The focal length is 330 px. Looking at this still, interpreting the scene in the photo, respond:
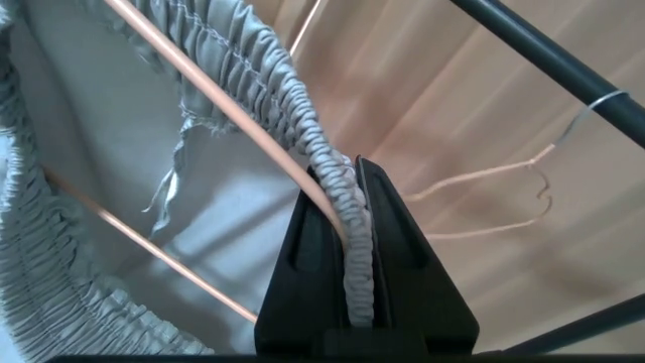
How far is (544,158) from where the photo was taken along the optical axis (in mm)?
486

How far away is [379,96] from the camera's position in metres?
0.56

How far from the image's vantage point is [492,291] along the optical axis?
0.62 meters

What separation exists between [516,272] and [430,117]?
322 millimetres

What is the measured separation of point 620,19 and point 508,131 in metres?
0.17

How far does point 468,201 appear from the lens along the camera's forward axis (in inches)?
22.44

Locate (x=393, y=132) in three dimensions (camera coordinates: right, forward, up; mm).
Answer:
(127, 577, 89)

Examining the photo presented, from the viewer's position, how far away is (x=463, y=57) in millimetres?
474

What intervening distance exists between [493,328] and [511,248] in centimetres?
20.1

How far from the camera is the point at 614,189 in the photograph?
18.13 inches

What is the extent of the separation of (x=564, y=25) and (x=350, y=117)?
0.33 m

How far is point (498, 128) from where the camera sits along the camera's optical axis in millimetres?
496

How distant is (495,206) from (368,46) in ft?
1.11

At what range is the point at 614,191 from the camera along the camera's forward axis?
1.515 ft

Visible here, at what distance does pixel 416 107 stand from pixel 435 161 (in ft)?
0.33

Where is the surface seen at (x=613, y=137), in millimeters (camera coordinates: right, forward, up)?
(393, 437, 62)

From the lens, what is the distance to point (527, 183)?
512 mm

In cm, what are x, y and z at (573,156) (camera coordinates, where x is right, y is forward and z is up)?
(36.3, 46.7, 3.8)
